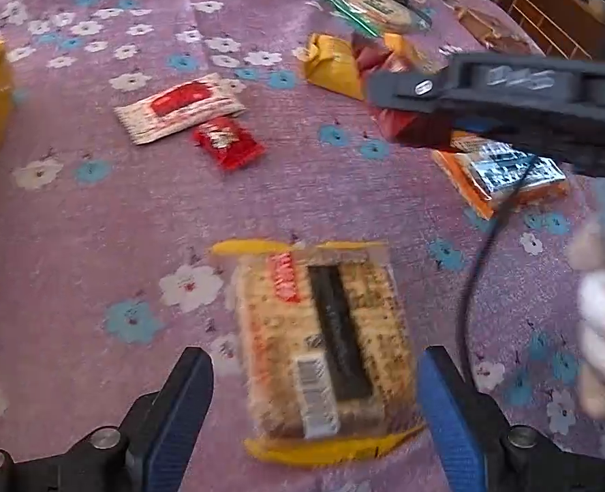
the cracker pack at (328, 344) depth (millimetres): 155
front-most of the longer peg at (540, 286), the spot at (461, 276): No longer peg visible
